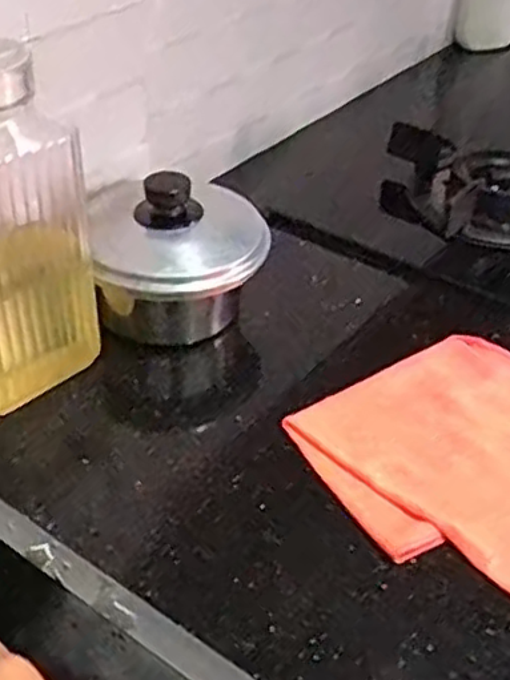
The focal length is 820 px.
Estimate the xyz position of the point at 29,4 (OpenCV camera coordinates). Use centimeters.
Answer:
(-17.0, -25.2, 62.3)

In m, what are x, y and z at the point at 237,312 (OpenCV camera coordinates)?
(-0.017, -0.026, 0.767)

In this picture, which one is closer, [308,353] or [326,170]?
[308,353]

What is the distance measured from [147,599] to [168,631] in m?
0.028

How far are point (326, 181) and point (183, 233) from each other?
411 millimetres

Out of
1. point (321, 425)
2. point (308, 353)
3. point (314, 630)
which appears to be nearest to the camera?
point (314, 630)

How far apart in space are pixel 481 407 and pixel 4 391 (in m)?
0.372

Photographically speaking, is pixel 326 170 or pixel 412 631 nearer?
pixel 412 631

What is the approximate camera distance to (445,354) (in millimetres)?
702

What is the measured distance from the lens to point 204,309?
0.743 meters

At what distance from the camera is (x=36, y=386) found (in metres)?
0.636

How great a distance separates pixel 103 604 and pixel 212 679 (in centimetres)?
8.3

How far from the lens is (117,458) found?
606 millimetres

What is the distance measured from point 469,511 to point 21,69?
0.420m

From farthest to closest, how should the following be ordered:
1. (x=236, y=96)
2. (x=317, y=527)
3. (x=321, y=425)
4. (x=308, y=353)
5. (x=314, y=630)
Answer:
1. (x=236, y=96)
2. (x=308, y=353)
3. (x=321, y=425)
4. (x=317, y=527)
5. (x=314, y=630)

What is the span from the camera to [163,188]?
683 mm

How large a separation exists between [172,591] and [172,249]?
11.16 inches

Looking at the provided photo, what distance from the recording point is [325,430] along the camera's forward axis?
622mm

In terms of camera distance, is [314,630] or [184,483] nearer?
[314,630]

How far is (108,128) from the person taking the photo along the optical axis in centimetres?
72.8

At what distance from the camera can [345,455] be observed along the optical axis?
0.607 m

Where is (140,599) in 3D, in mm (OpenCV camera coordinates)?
(-72, 162, 502)

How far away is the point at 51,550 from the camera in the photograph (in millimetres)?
520
